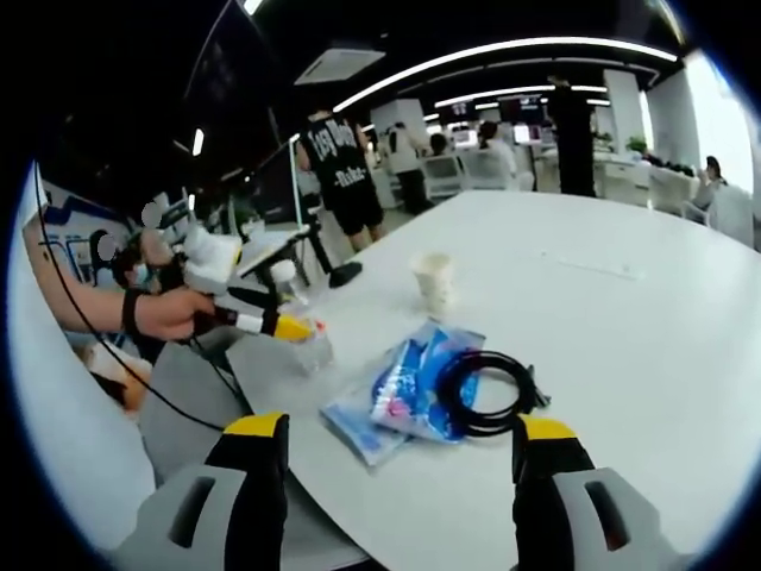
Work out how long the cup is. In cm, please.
9.8
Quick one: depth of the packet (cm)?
27.8
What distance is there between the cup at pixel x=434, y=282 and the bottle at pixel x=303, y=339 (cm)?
21.0
